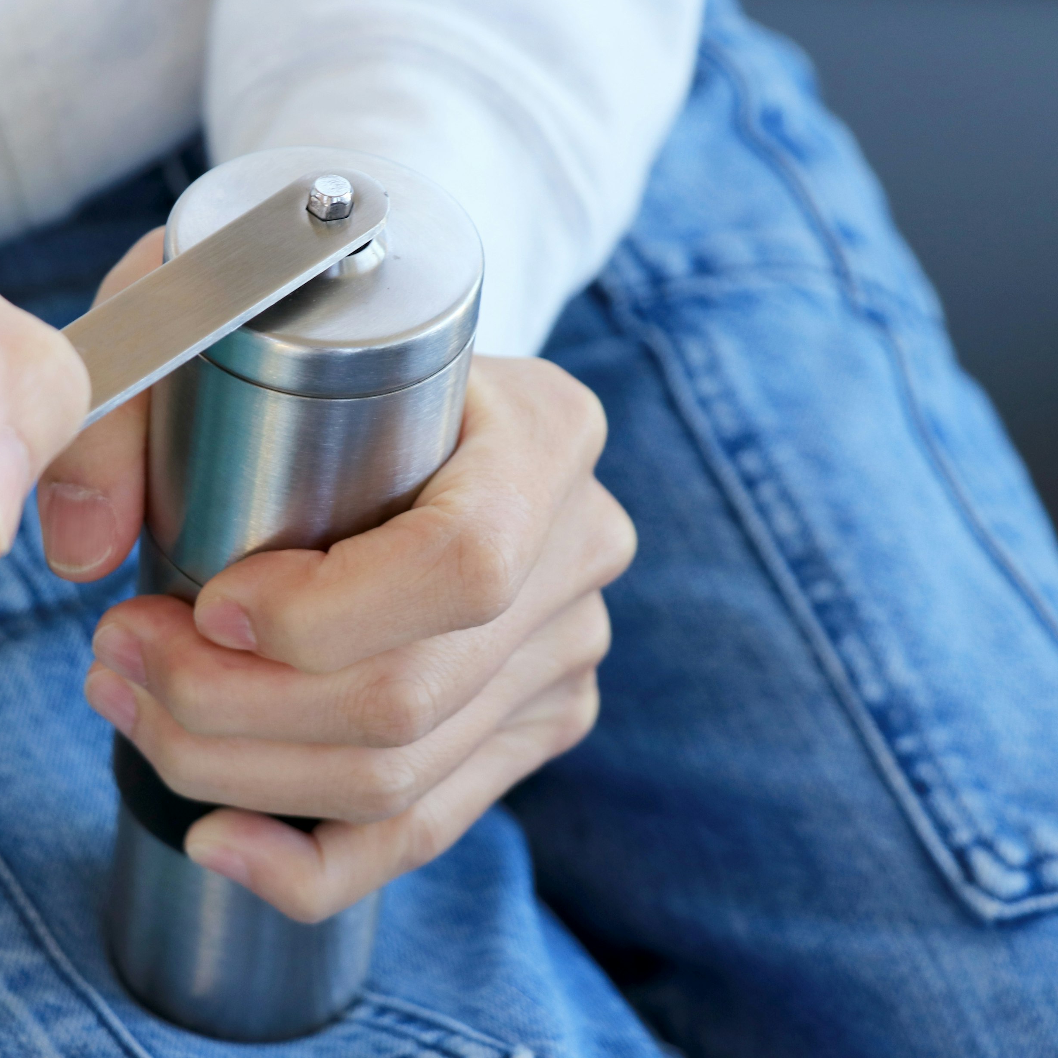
The grinder crank handle near (199, 288) lies at roughly 0.279 metres from the camera.
The segment joining the cylindrical metal canister near (282, 485) and the grinder crank handle near (199, 288) has a length of 0.041 metres.
The distance of the grinder lid near (356, 293) from the surface at (257, 810) is about 0.116 metres.
Seen from the camera, the cylindrical metal canister near (282, 485) lies at a depth of 0.304 metres.
From the lens, the grinder lid near (356, 293) is about 0.288 metres away.
The surface at (409, 13) sits 0.453 metres from the camera.
